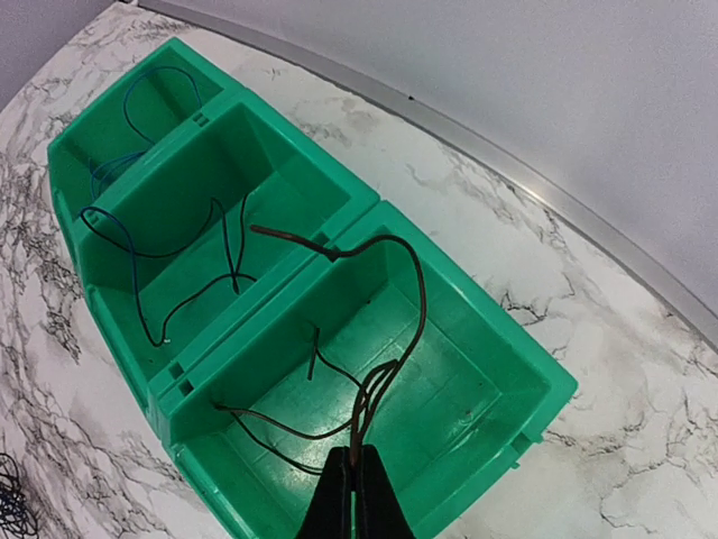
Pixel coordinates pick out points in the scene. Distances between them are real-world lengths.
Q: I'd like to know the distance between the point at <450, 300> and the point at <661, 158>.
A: 16.1 cm
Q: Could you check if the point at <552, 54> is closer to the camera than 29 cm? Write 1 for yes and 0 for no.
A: 1
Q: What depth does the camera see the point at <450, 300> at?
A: 16.8 cm
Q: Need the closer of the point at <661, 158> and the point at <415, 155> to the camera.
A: the point at <661, 158>
